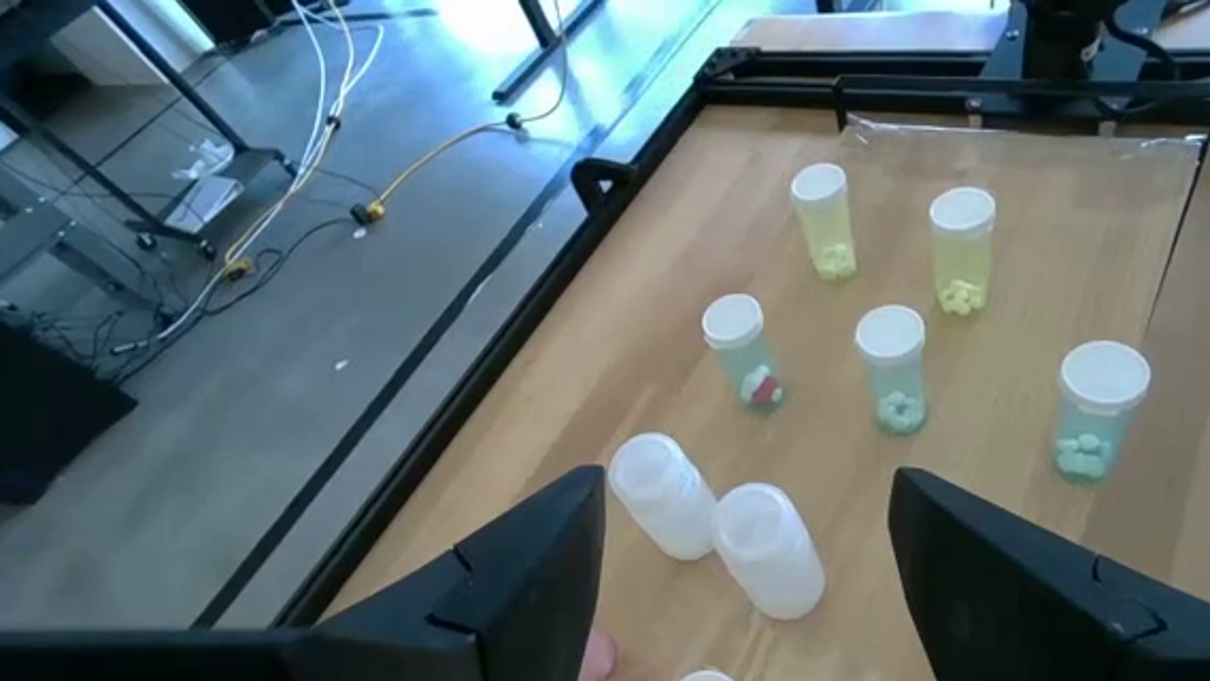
> Is the white bottle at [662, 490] thinner than 6 cm across?
A: Yes
B: No
A: Yes
> As seen in the frame, should the white bottle be carried up or down to reach the wooden board at [615, 375]?
A: up
B: down
A: up
> hey, quick one: if someone slid the white bottle over to the wooden board at [615, 375], would it be getting closer to the camera or farther from it?
A: closer
B: farther
B: farther
